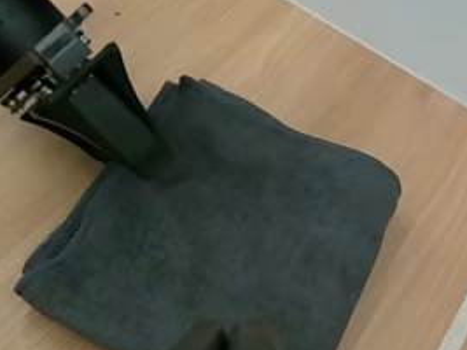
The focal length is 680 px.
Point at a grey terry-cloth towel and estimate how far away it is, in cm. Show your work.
Location: (263, 221)
Edges: (92, 187), (354, 307)
Size in the image = √((354 - 92)² + (307 - 187)²) = 288 px
Physical size ≈ 17.7 cm
Depth = focal length · physical size / size in the image = 680 · 17.7 / 288 = 41.8 cm
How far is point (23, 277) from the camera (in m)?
0.381
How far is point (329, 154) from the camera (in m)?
0.475
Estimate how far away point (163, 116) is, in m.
0.463
